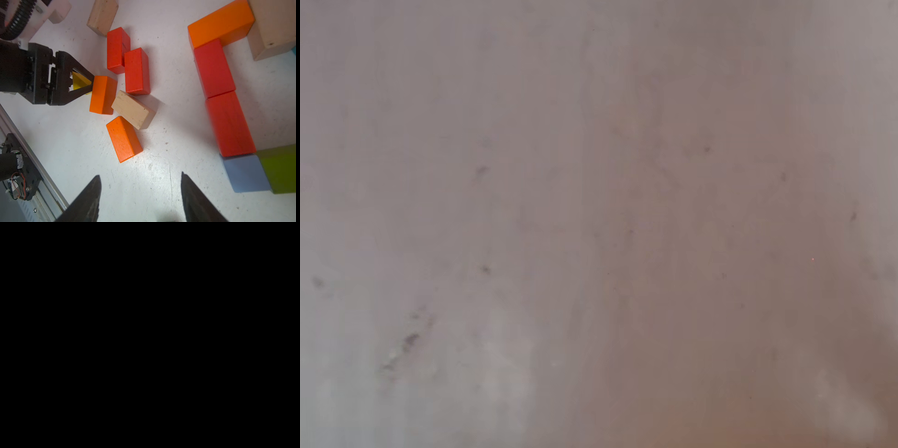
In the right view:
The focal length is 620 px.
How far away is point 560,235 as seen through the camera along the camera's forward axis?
8.9 centimetres

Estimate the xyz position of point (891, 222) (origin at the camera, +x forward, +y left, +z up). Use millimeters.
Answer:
(80, -41, 0)

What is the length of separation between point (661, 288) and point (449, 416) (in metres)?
0.036

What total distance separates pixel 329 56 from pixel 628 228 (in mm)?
40

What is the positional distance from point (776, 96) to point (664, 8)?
0.057 ft

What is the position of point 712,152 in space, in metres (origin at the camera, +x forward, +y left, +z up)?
(0.082, -0.016, 0.009)

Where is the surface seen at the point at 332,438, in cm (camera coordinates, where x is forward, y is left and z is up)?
(10.4, 3.6, -2.9)

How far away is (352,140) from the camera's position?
3.58 inches

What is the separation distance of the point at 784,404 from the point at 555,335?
35mm

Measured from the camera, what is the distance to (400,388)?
0.100 metres

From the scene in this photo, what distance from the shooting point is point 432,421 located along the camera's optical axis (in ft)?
0.331

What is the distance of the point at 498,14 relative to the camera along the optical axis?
0.083 metres

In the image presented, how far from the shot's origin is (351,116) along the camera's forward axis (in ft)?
0.295

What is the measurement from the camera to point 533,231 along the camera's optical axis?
0.090m

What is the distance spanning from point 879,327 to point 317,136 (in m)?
0.079

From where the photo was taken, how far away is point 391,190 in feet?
0.301

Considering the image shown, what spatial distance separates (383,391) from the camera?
0.330 feet
